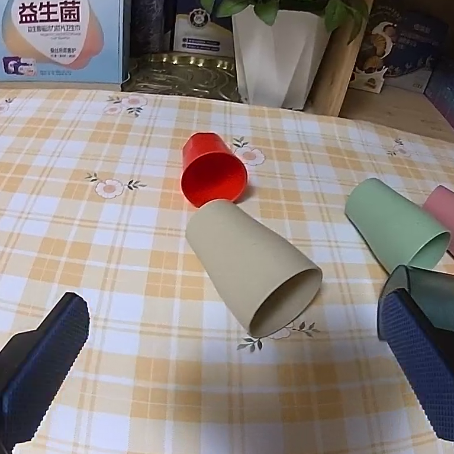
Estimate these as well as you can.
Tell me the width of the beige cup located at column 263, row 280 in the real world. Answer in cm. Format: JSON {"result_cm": 6.1}
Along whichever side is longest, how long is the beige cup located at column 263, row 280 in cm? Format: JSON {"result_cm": 12.1}
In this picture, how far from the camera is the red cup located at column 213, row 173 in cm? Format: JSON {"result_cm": 38.0}
